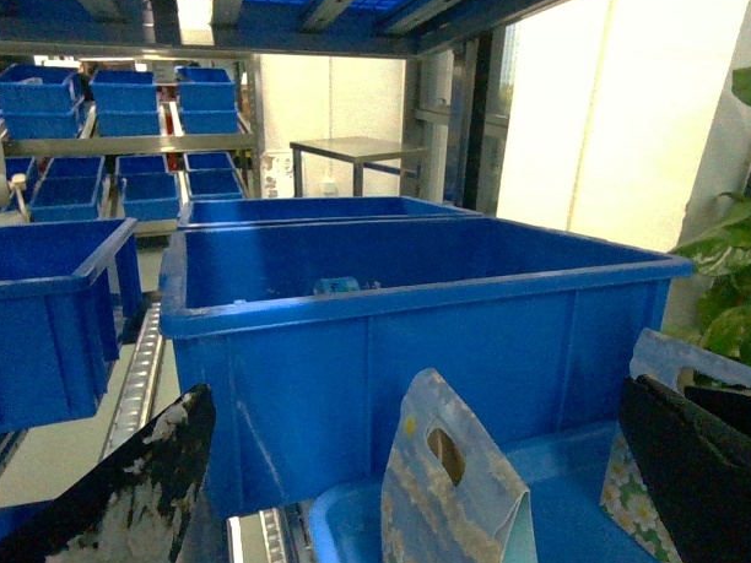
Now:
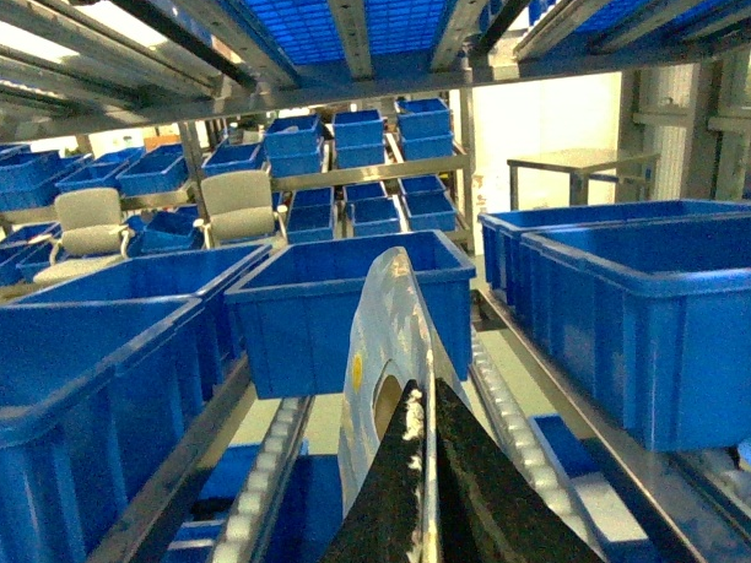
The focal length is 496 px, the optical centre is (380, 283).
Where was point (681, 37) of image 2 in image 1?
[393, 36]
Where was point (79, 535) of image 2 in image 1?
out of view
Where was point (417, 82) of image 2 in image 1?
[90, 41]
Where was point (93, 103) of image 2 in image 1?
out of view
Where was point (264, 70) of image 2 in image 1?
out of view
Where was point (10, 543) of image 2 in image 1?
out of view
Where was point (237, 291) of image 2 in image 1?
out of view
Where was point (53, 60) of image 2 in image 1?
out of view
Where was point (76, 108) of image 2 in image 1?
out of view
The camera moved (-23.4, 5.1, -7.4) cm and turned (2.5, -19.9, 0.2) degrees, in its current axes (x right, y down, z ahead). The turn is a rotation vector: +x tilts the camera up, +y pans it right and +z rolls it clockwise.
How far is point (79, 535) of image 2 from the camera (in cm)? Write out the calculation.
Same point in image 1: out of view, so can't triangulate
Depth ≈ 39.3 cm
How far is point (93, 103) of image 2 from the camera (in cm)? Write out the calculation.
Same point in image 1: out of view, so can't triangulate
Depth ≈ 92.7 cm
